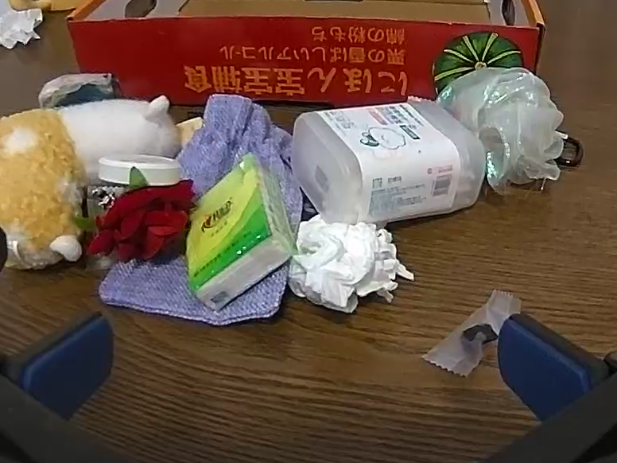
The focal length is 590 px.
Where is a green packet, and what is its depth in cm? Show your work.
Pixel: (242, 238)
Edge pixels: (187, 269), (280, 196)
Size in the image = √((280 - 187)² + (269 - 196)²) = 118 px
Actual size ≈ 5.4 cm
Depth = focal length × actual size / size in the image = 590 × 5.4 / 118 = 27.0 cm
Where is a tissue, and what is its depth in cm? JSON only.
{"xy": [343, 263], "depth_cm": 25.2}
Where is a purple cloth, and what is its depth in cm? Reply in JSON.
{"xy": [237, 126], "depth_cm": 33.3}
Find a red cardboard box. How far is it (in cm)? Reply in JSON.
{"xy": [316, 19], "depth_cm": 36.4}
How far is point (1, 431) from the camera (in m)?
0.06
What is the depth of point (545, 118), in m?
0.31
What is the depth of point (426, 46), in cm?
36.3
